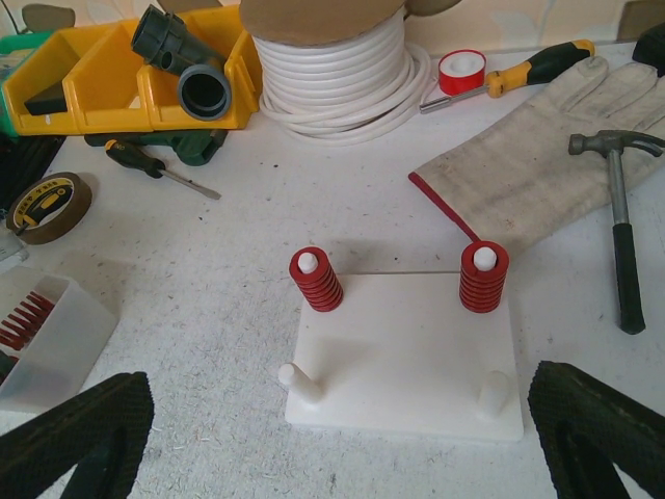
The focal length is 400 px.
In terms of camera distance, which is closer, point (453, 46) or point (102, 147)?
point (453, 46)

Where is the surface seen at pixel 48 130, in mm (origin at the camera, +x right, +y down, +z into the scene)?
(-390, -162, 553)

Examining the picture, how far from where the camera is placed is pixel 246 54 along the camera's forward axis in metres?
0.472

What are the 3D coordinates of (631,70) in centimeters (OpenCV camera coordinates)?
(28.2, -16.6, 37.3)

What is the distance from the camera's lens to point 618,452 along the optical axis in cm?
6.6

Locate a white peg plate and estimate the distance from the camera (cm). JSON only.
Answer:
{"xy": [410, 353], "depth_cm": 29.4}

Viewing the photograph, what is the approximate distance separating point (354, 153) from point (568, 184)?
206 millimetres

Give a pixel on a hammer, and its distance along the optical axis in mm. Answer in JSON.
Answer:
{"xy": [621, 230], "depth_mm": 294}

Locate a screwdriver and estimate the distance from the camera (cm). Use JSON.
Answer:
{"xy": [509, 72], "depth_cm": 41.3}

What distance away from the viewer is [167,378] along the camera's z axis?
34.0 cm

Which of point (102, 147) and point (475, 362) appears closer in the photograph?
point (475, 362)

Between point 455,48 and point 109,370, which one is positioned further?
point 455,48

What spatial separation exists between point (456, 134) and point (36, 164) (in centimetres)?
54.6

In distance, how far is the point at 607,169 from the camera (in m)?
0.325

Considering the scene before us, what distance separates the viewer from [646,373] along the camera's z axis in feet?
0.860

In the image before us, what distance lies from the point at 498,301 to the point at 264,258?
0.209 meters

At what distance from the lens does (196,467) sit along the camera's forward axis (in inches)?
11.61

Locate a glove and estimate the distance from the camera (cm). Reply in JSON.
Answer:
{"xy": [531, 165], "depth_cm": 35.0}

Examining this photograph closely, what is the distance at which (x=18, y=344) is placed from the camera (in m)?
0.379

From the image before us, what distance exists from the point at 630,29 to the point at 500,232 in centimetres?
32.7

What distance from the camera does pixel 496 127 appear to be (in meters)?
0.392
